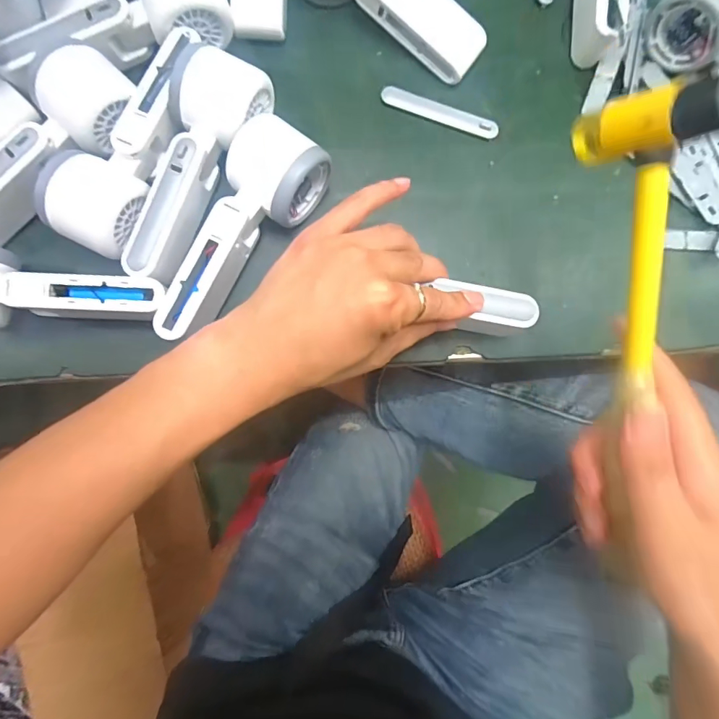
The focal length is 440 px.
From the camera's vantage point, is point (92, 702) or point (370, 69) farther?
point (92, 702)

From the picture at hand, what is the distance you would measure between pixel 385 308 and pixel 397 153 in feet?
0.60

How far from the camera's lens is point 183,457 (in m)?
0.24

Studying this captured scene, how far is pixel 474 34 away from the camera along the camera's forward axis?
13.27 inches

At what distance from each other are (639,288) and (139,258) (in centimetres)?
29.8

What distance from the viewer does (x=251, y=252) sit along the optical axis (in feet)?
1.07

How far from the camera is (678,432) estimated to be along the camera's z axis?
220mm

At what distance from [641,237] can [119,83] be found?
13.77 inches

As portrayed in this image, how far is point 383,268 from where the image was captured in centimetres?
24.4

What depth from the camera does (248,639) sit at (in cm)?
40.0

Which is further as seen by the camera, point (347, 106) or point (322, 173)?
point (347, 106)

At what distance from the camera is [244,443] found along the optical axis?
1.05 m

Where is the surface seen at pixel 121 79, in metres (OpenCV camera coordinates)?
(-0.169, -0.199, 0.316)

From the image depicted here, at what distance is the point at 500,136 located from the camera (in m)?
0.35

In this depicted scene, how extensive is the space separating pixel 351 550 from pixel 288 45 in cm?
45.1

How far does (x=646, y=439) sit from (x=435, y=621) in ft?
1.05

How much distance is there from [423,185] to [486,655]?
41.9 centimetres

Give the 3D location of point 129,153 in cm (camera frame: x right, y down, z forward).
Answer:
(-15.5, -13.9, 30.0)

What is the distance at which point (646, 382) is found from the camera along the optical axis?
224 millimetres

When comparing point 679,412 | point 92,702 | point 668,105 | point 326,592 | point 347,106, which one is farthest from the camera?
point 92,702

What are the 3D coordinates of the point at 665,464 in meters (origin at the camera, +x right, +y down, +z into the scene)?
(0.150, 0.051, 0.217)

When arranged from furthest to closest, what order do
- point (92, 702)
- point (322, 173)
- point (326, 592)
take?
point (92, 702) → point (326, 592) → point (322, 173)
